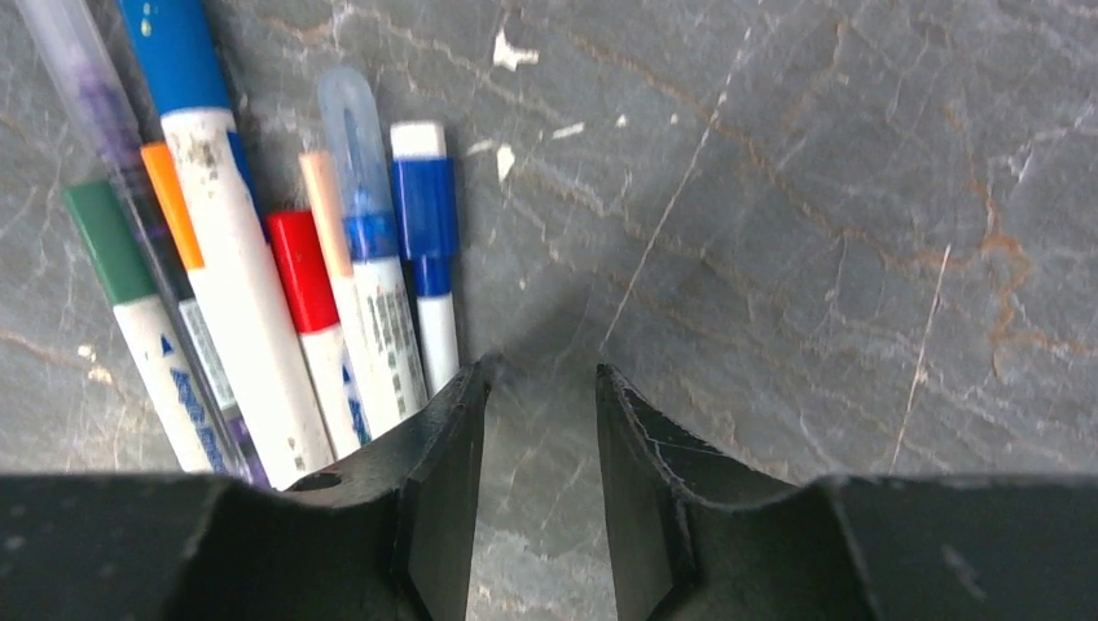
Question: Not the length, the width: how wide is the dark blue pen cap @ (425, 201) (millimeters)? Roughly is fine.
Answer: 14

Question: I'd like the real length of the dark blue pen cap @ (425, 201), please. Give it in millimeters. Roughly is fine.
Answer: 41

Question: depth of the dark blue pen cap @ (425, 201)
Give it in millimeters. Roughly is fine.
Answer: 132

